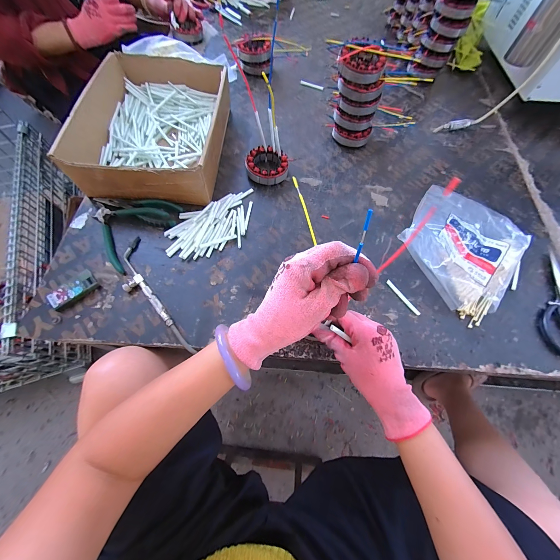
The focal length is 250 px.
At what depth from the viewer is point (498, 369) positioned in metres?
0.38

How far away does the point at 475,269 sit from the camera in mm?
425

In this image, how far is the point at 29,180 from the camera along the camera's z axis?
2.520 ft

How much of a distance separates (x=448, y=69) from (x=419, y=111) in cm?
23.9

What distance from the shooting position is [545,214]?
1.682 ft

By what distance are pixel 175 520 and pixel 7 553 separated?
18.2 cm

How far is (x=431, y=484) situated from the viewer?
23.7 cm

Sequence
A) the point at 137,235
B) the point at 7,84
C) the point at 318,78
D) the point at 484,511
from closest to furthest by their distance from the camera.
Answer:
1. the point at 484,511
2. the point at 137,235
3. the point at 318,78
4. the point at 7,84

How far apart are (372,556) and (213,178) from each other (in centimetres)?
65.4

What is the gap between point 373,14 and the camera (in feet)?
2.71

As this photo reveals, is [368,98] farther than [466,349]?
Yes

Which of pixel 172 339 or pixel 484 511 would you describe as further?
pixel 172 339

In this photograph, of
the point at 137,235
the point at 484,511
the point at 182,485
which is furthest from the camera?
the point at 137,235

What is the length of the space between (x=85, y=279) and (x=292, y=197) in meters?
0.39

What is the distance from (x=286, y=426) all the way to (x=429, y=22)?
1.20 m

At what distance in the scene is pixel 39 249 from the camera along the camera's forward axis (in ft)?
2.35

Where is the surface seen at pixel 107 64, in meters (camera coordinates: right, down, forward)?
(-0.340, -0.424, 0.486)

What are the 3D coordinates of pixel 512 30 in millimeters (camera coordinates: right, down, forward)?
(600, -645, 639)

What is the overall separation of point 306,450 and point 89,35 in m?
1.32

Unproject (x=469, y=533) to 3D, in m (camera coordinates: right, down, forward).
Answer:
(0.163, 0.218, 0.213)

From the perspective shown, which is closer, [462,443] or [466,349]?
[466,349]

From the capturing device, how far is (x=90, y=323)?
370 millimetres

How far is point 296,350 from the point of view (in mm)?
378
